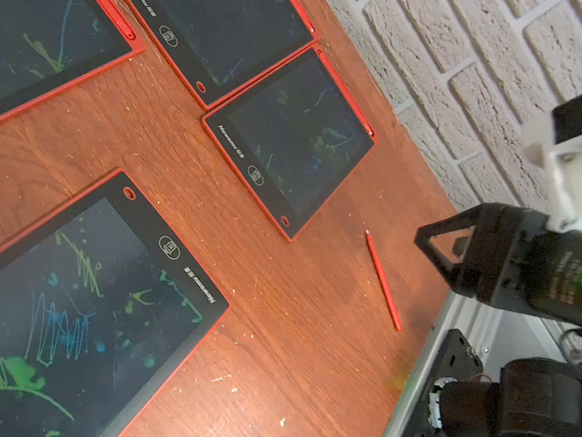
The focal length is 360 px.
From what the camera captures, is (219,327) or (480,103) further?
(480,103)

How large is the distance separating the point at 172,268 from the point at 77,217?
0.079 m

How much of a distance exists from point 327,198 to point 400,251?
0.121 meters

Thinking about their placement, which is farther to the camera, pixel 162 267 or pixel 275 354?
pixel 275 354

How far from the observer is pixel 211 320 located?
29.4cm

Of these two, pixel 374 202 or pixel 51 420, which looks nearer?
pixel 51 420

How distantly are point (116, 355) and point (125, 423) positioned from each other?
4.5 centimetres

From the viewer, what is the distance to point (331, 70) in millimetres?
488

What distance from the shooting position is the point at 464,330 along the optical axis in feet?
1.634

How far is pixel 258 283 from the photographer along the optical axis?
33.4 centimetres

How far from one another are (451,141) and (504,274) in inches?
13.32

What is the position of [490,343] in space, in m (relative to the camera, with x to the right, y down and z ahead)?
(0.267, 0.164, 0.524)

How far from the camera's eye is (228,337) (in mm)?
299

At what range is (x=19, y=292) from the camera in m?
0.218

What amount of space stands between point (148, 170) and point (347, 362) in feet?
0.847

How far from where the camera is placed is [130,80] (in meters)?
0.316

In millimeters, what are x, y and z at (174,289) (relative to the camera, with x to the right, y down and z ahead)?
(-96, 54, 282)

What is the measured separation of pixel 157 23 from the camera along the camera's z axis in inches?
13.70

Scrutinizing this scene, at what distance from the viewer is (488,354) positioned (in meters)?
0.517

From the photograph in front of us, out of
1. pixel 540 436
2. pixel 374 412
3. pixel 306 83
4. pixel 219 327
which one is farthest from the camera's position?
pixel 306 83

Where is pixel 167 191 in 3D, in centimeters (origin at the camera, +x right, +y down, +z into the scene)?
(-10.7, -2.0, 30.5)

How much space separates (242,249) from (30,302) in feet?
0.570

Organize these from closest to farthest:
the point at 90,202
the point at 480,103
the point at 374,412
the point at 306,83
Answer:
the point at 90,202 < the point at 374,412 < the point at 306,83 < the point at 480,103
